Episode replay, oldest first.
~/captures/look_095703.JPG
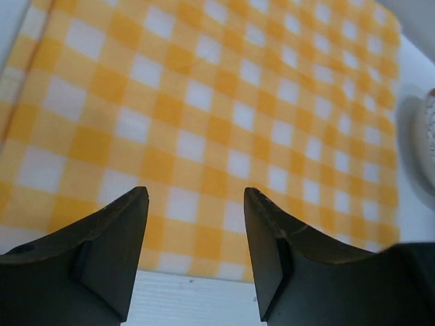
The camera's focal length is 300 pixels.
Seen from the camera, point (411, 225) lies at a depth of 18.0 inches.
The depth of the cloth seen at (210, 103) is 11.0 inches.
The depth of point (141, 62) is 9.7 inches.
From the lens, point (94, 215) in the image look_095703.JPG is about 4.1 inches away.
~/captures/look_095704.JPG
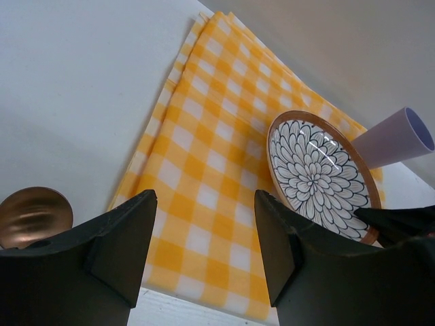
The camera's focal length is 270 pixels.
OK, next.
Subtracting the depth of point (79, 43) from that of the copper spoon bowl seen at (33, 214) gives -4.3 inches.
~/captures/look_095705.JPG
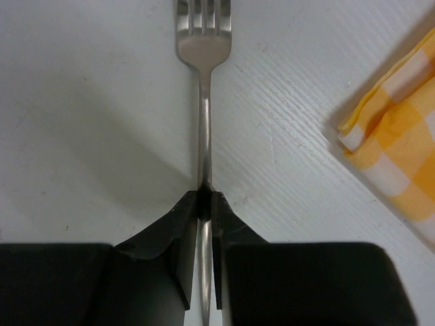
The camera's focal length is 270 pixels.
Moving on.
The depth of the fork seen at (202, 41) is 5.0 inches.
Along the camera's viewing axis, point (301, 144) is 5.9 inches out.
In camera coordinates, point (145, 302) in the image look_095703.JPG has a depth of 8.7 inches.
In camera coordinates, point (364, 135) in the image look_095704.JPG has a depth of 19.2 inches.
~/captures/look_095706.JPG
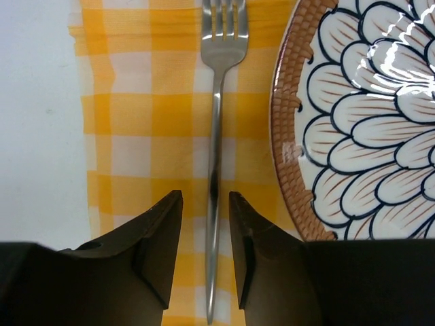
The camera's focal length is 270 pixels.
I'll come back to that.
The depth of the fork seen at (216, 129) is 6.0 inches.
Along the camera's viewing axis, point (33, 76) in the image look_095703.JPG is 7.6 inches out.
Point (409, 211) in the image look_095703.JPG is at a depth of 18.1 inches.
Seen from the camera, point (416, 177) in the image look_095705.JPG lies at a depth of 5.8 inches.
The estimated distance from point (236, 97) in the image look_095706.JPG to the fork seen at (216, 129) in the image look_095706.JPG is 0.8 inches.
